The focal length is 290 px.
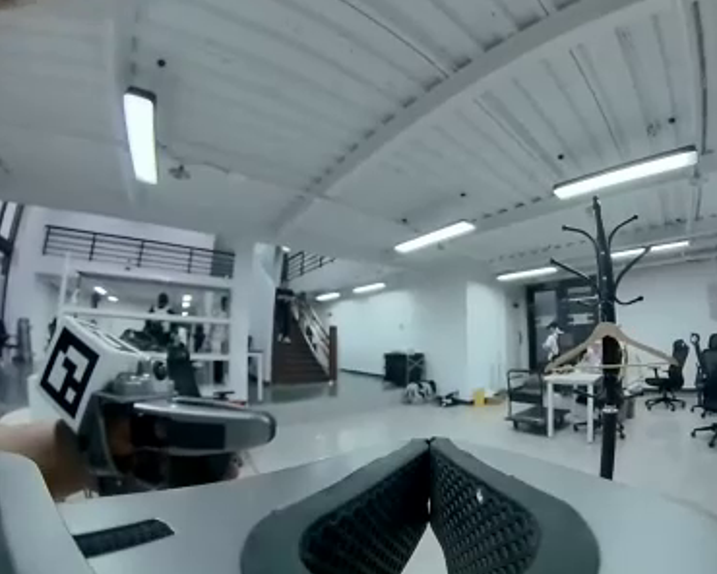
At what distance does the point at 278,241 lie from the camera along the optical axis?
4.46 m

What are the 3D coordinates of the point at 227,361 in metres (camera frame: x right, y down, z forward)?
(-1.772, 0.970, 3.855)

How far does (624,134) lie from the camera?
1.64 meters

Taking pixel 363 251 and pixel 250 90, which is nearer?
pixel 250 90

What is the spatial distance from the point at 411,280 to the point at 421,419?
290.1 centimetres

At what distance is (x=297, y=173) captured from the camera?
3091 millimetres

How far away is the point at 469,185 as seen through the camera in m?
2.91

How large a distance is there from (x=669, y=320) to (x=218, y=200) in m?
7.62

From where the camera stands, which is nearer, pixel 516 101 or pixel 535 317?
pixel 516 101

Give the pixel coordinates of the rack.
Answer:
(603,400)

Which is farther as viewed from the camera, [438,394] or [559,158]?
[438,394]

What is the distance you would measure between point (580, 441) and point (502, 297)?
3.36 m

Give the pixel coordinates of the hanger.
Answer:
(607, 330)

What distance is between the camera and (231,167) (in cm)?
299.9

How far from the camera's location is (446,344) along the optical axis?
534.2 cm

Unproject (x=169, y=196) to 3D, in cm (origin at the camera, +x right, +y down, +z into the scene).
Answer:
(-248.4, -115.6, 360.8)

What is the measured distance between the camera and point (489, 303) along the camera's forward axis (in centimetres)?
526.5

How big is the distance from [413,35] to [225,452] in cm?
200.4

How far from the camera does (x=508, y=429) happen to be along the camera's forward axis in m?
3.31
